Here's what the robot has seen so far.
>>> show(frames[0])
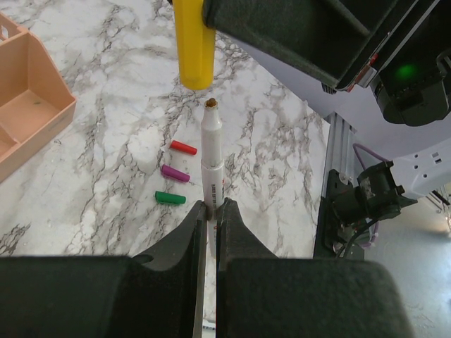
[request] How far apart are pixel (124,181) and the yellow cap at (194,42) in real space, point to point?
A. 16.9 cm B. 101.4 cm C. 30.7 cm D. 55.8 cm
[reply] C. 30.7 cm
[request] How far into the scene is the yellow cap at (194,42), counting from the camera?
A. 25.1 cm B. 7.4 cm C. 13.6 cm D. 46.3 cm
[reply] B. 7.4 cm
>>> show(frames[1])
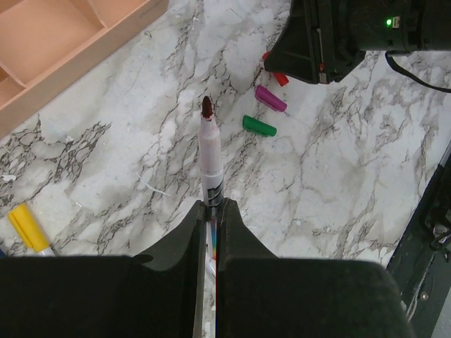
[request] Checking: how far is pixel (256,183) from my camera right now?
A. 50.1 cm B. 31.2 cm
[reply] B. 31.2 cm
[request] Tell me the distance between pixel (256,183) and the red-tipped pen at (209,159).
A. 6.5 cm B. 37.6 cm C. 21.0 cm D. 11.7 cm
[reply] C. 21.0 cm
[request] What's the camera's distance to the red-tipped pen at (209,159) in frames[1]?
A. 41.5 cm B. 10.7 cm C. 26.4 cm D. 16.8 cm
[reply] B. 10.7 cm
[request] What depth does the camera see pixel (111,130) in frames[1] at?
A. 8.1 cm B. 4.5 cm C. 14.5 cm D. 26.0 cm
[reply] D. 26.0 cm
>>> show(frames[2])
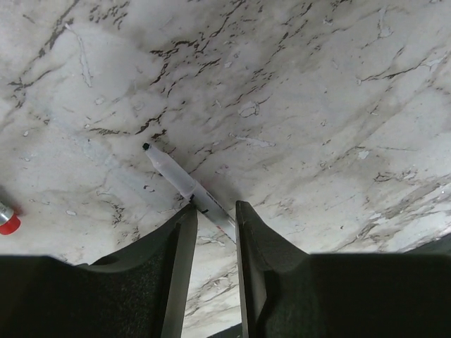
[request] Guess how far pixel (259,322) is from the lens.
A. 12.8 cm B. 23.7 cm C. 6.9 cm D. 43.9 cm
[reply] C. 6.9 cm
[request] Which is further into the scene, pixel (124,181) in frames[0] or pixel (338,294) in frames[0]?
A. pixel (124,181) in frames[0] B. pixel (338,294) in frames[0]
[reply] A. pixel (124,181) in frames[0]
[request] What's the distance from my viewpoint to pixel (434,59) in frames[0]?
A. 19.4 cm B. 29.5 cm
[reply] A. 19.4 cm
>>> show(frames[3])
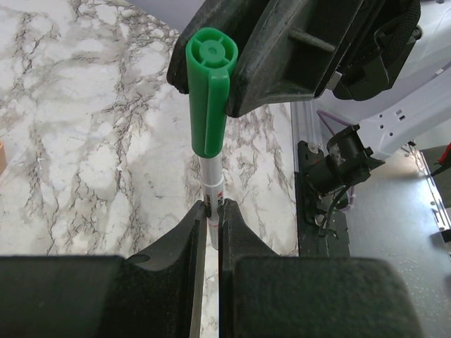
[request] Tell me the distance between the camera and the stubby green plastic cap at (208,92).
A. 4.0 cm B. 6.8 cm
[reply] B. 6.8 cm
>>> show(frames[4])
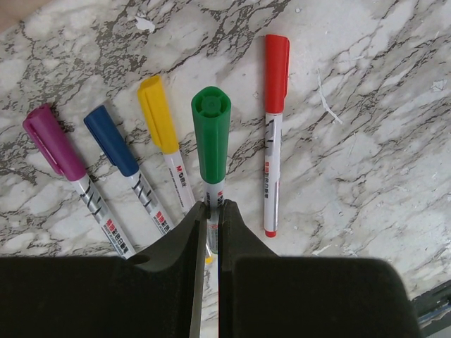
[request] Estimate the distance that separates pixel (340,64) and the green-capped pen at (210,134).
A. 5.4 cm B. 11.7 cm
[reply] B. 11.7 cm
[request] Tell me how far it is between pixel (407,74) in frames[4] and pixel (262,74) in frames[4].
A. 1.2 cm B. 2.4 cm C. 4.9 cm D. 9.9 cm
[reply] D. 9.9 cm
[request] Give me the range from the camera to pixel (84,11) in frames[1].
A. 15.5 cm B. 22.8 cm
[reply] B. 22.8 cm
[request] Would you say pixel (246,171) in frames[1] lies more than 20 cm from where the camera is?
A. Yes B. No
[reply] A. Yes
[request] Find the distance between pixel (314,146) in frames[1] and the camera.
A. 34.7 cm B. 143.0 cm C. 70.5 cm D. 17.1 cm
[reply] A. 34.7 cm
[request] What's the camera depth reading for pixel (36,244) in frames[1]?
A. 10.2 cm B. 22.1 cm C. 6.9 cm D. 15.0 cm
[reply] B. 22.1 cm
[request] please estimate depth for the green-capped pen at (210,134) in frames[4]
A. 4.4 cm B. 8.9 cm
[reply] B. 8.9 cm
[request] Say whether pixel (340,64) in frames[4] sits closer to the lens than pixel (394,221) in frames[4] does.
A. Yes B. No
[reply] A. Yes
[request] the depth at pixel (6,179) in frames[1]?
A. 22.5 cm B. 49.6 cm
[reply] A. 22.5 cm
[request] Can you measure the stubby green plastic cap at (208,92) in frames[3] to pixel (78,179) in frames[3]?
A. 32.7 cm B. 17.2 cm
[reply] A. 32.7 cm
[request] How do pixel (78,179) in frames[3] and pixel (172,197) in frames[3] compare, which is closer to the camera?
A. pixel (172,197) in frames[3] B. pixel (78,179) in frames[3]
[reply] B. pixel (78,179) in frames[3]
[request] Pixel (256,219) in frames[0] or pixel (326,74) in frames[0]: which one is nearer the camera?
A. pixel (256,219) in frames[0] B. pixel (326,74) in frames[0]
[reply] B. pixel (326,74) in frames[0]
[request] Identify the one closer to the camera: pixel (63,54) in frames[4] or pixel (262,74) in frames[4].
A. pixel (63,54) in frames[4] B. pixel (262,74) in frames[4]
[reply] A. pixel (63,54) in frames[4]
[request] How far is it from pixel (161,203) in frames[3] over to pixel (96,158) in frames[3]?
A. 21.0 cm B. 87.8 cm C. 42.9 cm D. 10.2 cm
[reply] D. 10.2 cm
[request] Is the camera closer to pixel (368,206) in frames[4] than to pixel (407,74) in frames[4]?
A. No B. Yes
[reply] A. No
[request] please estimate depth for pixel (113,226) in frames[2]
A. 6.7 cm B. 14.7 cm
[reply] B. 14.7 cm
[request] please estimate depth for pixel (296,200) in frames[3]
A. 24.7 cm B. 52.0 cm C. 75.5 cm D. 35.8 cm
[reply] B. 52.0 cm
